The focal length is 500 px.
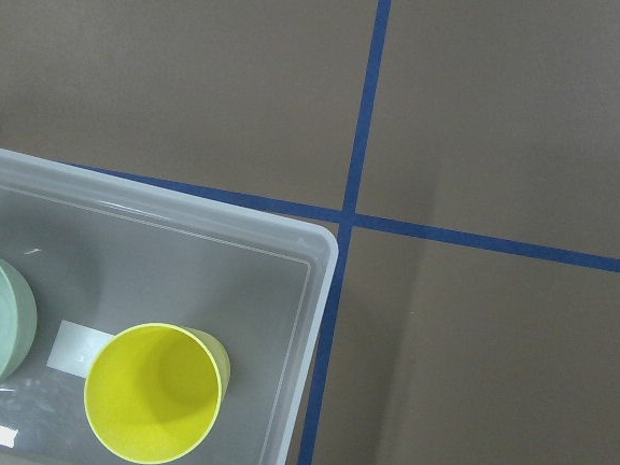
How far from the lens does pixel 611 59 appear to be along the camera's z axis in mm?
381

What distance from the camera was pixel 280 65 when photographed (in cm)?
38.8

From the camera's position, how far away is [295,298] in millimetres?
366

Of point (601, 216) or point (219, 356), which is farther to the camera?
point (601, 216)

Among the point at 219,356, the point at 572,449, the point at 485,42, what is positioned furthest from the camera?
the point at 485,42

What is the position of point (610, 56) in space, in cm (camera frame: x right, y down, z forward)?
(23.4, -13.7, 38.2)

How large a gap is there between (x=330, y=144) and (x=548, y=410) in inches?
9.80

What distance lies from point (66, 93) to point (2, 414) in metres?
0.242

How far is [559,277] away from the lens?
0.362 meters

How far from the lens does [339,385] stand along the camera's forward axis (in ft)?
1.173

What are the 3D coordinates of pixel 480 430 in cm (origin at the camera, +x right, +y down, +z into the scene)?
(12.1, 14.0, 35.1)

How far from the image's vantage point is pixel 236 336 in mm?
364

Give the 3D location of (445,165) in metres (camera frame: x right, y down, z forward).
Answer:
(0.102, -0.051, 0.375)

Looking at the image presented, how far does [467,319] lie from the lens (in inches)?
14.20

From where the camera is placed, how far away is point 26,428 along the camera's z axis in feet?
1.182

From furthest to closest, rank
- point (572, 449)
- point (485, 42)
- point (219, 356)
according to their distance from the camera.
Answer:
point (485, 42), point (572, 449), point (219, 356)

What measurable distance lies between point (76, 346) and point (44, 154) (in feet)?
0.480

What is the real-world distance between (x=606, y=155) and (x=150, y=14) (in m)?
0.368

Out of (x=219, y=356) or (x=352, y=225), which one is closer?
(x=219, y=356)

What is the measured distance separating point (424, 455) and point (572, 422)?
0.108 m

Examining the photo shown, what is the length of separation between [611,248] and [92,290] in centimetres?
38.4

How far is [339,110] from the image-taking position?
0.383m

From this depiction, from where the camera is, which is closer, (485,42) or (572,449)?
(572,449)
